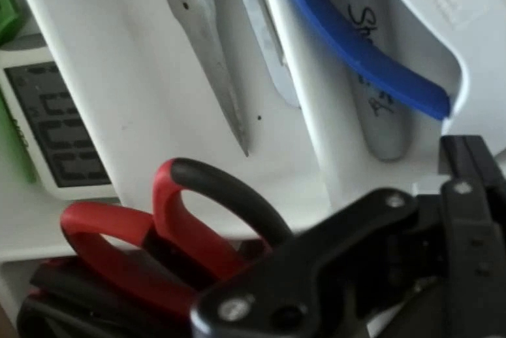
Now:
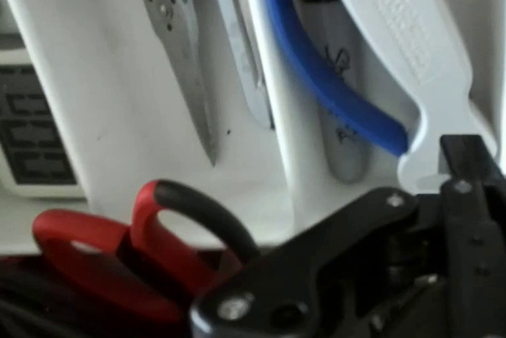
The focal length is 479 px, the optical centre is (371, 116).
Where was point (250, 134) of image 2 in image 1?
[280, 117]
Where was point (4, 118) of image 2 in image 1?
[40, 119]
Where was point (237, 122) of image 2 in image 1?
[267, 105]
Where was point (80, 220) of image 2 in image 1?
[105, 212]
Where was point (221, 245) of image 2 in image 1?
[255, 234]
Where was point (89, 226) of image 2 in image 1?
[114, 218]
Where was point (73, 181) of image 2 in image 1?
[108, 179]
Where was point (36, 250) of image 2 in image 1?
[72, 249]
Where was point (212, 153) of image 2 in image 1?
[243, 141]
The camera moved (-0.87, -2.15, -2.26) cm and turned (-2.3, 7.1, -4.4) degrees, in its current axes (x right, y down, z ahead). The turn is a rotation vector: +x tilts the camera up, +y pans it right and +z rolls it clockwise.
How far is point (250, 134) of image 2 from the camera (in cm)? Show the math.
Same point in image 1: (280, 117)
Lens distortion: small
Without the rotation = (280, 117) rotated by (2.3, -7.1, 4.4) degrees = (218, 88)
Parallax in y = 88 - 134 = -46 px
Pixels from centre = 88 - 116 = -28 px
Depth = (focal length * move down - pixels from centre * move ahead) / parallax = (479 * (-2.15) - (-28) * (-2.26)) / (-46) = (-1029.85 - 63.28) / (-46) = -1093.13 / (-46) = 23.8 cm
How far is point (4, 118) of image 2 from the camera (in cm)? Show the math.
Same point in image 1: (40, 119)
Lens distortion: small
Without the rotation = (40, 119) rotated by (2.3, -7.1, 4.4) degrees = (-55, 69)
Parallax in x = -55 - 4 = -59 px
Pixels from centre = -55 - 371 = -426 px
Depth = (focal length * move right - pixels from centre * move ahead) / parallax = (479 * (-0.87) - (-426) * (-2.26)) / (-59) = (-416.73 - 962.76) / (-59) = -1379.49 / (-59) = 23.4 cm
